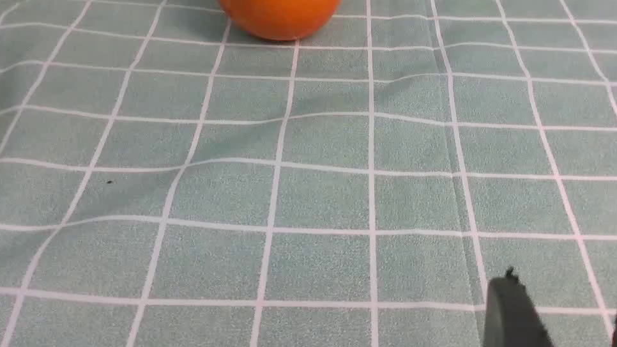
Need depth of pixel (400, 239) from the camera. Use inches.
approx. 10.5 in
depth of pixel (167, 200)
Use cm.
approx. 28.5 cm
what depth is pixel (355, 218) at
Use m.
approx. 0.277 m
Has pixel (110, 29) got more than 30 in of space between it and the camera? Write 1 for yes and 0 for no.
0
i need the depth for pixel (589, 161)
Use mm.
approx. 300 mm
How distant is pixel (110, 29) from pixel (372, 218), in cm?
approx. 23.2 cm
